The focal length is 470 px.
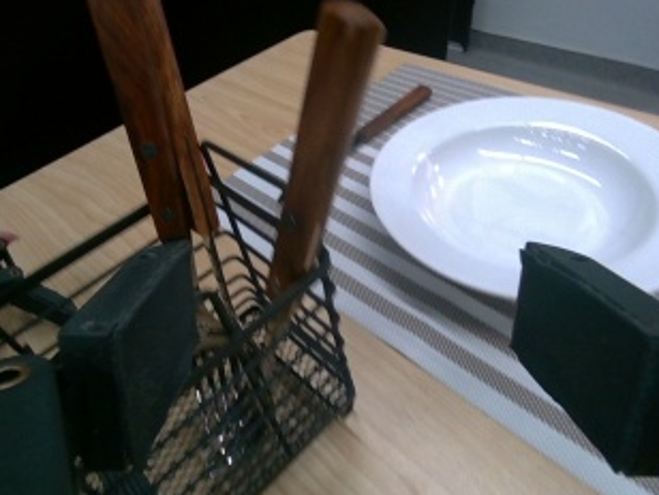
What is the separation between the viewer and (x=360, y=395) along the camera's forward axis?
25.5cm

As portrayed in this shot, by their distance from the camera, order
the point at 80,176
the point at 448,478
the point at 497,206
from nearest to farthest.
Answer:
the point at 448,478, the point at 497,206, the point at 80,176

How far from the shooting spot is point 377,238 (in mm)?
334

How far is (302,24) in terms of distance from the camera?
4.978ft

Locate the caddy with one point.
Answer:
(279, 363)

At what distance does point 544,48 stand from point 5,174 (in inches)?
70.53

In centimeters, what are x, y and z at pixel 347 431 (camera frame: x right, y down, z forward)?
(0.9, 9.5, 24.2)

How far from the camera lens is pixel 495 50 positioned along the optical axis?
1.898m

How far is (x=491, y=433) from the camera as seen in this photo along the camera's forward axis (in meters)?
0.233

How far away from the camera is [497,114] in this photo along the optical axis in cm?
37.9

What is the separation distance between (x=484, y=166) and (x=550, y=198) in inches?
2.18

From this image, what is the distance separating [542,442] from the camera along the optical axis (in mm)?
227

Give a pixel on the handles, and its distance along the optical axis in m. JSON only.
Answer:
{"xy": [326, 148], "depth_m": 0.119}

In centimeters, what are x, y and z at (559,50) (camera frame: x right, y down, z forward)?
(83.7, -71.8, 170.8)

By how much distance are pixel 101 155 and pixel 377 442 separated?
39.8 centimetres

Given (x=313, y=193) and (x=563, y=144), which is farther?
(x=563, y=144)

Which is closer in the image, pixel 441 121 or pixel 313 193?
pixel 313 193

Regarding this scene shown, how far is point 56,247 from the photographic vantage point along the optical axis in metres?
0.373

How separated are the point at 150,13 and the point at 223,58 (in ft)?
4.318
